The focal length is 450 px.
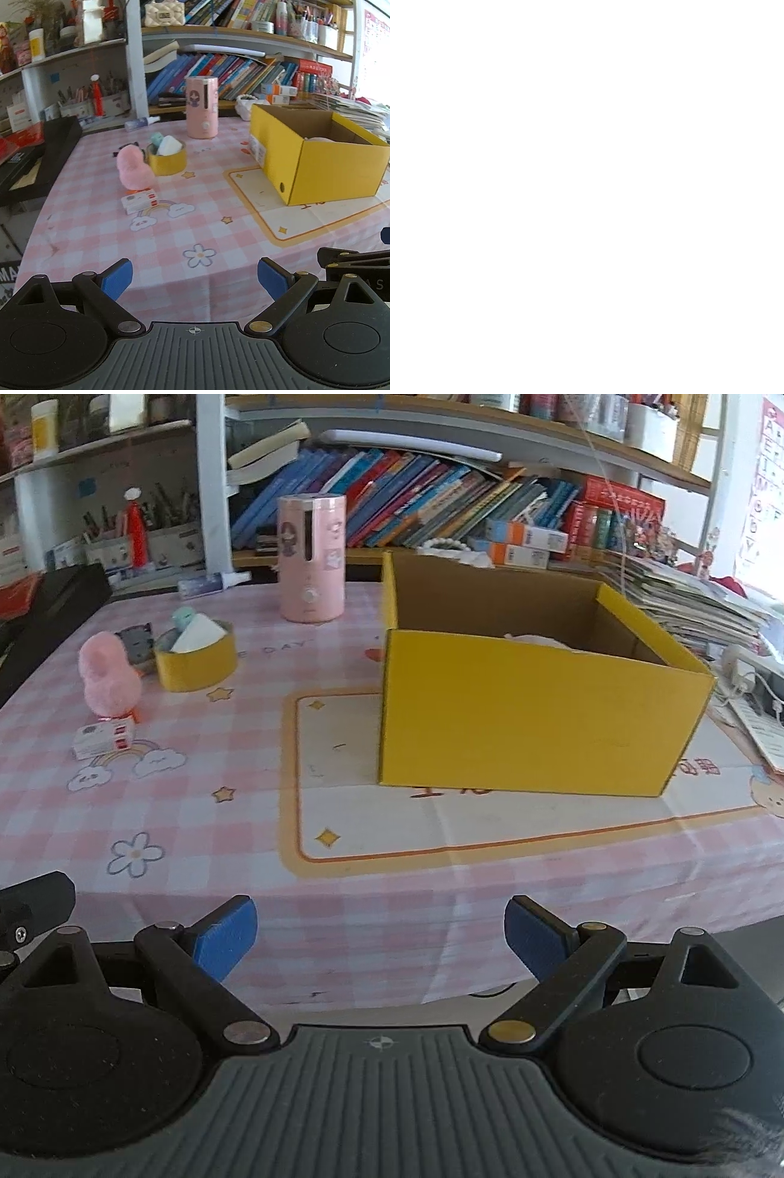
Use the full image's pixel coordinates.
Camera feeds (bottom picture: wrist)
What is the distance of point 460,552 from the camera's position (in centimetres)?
65.4

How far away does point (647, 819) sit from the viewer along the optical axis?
312mm

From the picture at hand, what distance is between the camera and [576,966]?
0.073 meters

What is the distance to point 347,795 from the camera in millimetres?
307

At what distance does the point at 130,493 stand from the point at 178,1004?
765 mm

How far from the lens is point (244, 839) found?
0.272m

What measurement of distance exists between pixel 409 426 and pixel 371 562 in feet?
0.959

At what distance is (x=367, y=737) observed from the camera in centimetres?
36.0

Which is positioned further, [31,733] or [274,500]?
[274,500]

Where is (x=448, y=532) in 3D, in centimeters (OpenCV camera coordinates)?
(10.3, -45.6, 71.8)

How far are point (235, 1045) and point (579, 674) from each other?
0.267 m

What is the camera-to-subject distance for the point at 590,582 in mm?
410

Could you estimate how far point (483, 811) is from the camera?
0.306 meters

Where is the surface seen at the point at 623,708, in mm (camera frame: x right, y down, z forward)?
(155, -52, 271)

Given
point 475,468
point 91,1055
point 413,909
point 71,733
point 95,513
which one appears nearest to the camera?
point 91,1055

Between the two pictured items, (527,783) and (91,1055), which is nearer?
(91,1055)

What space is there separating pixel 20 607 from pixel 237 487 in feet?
1.363
